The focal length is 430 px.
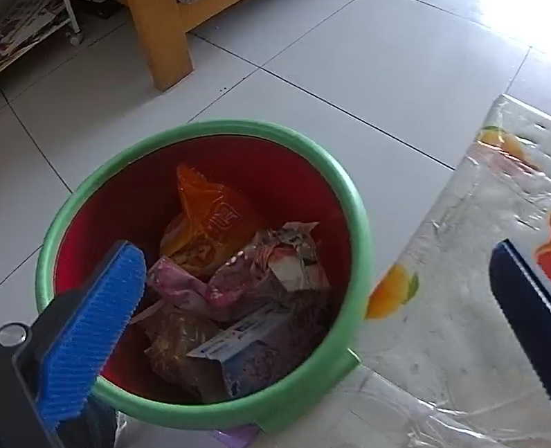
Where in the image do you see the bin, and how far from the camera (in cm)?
(212, 413), 23.1 cm

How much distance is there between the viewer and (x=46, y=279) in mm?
280

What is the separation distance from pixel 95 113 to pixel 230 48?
434 millimetres

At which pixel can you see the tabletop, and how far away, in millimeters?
(458, 381), 255 millimeters

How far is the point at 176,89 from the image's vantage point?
108.0 cm

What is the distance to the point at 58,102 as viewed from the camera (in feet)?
3.63

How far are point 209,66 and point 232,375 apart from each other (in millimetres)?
1000

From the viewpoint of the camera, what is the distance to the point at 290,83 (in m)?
1.05

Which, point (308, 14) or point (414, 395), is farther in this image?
point (308, 14)

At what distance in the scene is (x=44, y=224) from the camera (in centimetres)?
89.3

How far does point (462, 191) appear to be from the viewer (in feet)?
1.07

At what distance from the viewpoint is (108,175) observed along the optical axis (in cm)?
34.5

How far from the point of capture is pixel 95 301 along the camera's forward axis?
9.4 centimetres

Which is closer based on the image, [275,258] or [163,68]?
[275,258]

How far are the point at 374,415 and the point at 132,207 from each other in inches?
10.62

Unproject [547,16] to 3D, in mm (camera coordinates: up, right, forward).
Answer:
(685, 962, 1140)

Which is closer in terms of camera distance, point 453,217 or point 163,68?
point 453,217

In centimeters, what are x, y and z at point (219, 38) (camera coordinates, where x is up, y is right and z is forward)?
(54.8, -17.9, 118.6)

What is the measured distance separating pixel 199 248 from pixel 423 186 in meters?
0.61
